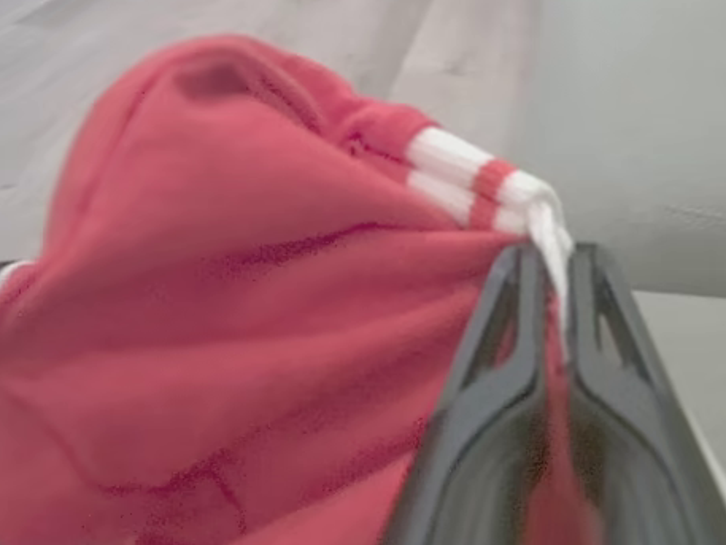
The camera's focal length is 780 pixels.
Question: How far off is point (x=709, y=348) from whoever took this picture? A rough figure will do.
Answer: 0.3 m

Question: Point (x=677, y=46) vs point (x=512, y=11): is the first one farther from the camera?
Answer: No

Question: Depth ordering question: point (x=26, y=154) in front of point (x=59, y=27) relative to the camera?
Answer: Yes

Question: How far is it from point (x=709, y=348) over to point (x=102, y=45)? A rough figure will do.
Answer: 1.4 m

